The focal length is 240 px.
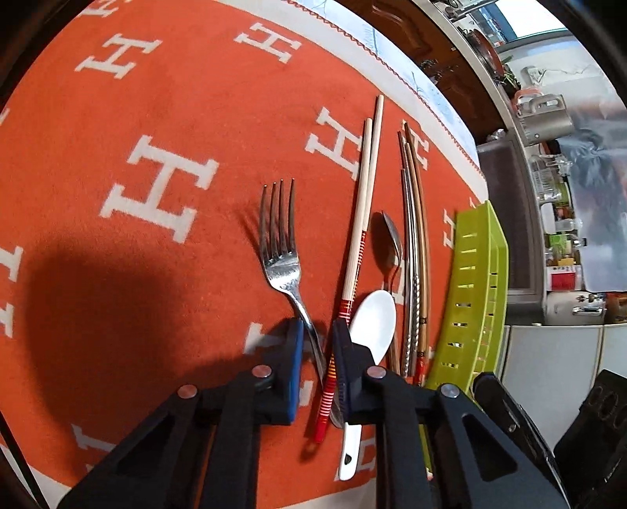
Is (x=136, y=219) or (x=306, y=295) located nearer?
(x=136, y=219)

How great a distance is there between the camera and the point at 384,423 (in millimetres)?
56

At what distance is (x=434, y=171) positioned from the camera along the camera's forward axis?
0.765 ft

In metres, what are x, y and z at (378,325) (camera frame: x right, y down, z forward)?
(0.043, 0.039, 0.151)

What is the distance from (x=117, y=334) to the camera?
77 mm

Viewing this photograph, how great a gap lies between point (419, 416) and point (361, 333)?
0.078m

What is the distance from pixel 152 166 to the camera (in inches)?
3.51

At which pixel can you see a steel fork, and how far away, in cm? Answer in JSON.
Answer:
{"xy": [280, 251], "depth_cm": 12.3}

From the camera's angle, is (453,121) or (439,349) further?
(453,121)

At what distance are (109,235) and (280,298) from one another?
3.62 inches

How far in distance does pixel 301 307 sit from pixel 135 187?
0.104 meters

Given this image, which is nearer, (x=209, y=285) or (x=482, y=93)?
(x=209, y=285)

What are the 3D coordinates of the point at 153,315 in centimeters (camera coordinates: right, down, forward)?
(-7.0, 2.2, 8.8)

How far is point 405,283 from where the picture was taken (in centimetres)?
18.4

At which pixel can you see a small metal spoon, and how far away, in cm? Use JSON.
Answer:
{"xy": [392, 228], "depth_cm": 15.9}

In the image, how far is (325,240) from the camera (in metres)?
0.142

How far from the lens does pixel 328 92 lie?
0.502 feet

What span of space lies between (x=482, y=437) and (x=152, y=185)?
16.0 centimetres

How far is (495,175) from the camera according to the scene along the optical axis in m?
0.626

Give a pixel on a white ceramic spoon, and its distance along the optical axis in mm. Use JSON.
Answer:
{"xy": [372, 317], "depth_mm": 148}
